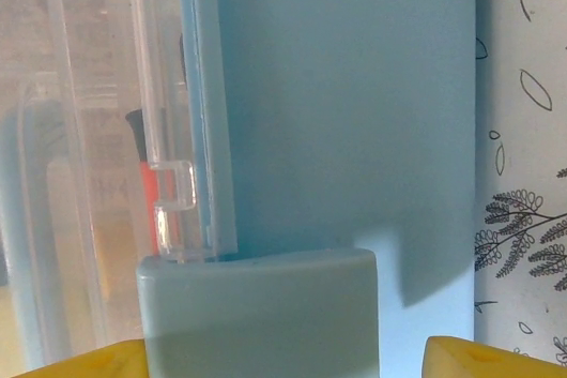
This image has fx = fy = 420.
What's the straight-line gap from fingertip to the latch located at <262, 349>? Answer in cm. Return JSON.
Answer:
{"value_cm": 1.1}
